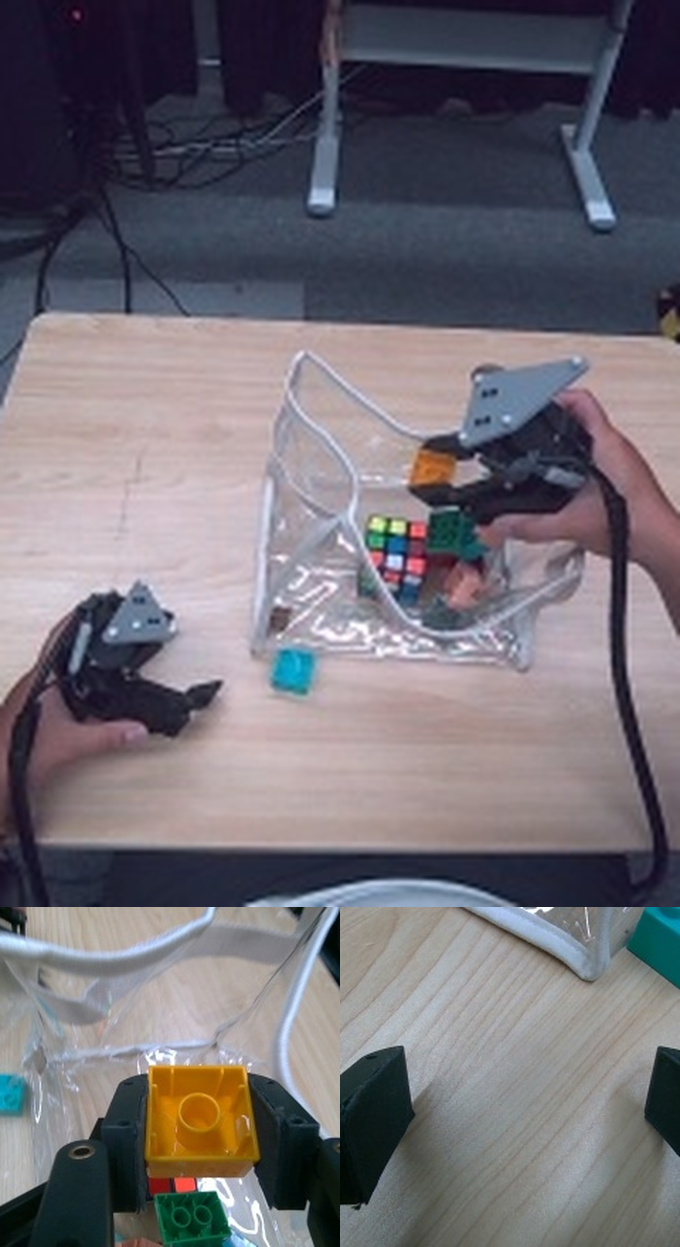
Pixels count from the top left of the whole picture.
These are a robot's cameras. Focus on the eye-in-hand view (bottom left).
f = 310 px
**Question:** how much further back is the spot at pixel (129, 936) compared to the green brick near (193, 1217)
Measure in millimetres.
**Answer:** around 197 mm

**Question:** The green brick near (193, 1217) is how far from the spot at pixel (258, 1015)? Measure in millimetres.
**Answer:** around 275 mm

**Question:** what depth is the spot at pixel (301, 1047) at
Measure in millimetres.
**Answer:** around 383 mm

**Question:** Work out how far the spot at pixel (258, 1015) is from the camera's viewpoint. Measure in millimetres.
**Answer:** around 392 mm

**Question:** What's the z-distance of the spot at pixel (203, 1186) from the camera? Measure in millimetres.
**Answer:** around 277 mm

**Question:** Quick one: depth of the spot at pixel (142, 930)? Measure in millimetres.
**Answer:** around 407 mm

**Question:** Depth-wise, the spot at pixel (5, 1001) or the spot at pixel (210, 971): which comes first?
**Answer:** the spot at pixel (5, 1001)

